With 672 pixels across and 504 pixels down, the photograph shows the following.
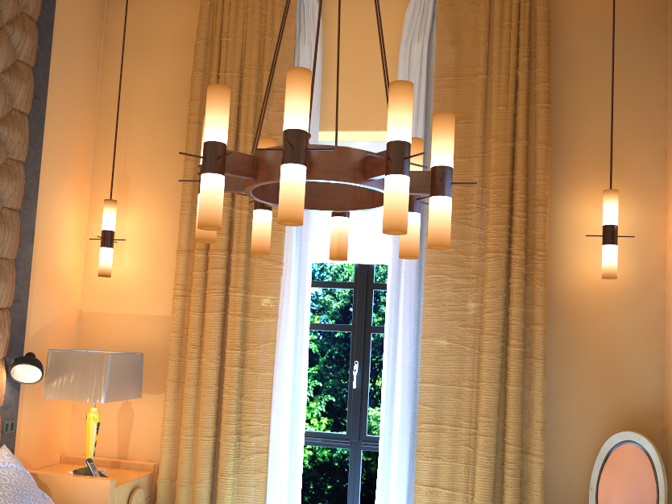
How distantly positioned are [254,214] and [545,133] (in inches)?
83.7

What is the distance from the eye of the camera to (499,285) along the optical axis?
436cm

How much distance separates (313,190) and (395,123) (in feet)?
2.54

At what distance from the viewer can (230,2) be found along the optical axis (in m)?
4.98

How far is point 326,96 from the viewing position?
4960 mm

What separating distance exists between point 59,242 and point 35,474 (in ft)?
4.99

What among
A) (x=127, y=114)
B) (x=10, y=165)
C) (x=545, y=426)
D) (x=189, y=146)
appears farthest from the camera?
(x=127, y=114)

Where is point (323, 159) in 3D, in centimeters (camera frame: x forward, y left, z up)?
(261, 5, 34)

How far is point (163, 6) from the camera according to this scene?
17.3ft

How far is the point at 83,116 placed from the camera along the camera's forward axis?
5071mm

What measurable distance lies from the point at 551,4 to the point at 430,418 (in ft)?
9.16

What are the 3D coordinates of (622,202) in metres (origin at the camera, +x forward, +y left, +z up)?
(4.53, -1.79, 0.31)

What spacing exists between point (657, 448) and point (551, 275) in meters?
1.17

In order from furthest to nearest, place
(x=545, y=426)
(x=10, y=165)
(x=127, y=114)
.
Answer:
1. (x=127, y=114)
2. (x=545, y=426)
3. (x=10, y=165)

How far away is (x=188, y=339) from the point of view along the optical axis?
4.68 metres

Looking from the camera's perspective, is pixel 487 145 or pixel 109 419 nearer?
pixel 487 145

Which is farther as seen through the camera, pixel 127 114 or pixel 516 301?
pixel 127 114

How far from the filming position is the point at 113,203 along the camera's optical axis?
192 inches

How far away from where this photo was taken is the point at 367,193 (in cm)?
311

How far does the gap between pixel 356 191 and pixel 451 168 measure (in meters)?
0.50

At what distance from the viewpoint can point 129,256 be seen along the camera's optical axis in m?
5.05

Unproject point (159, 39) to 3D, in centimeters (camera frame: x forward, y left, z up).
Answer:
(524, 128, 154)
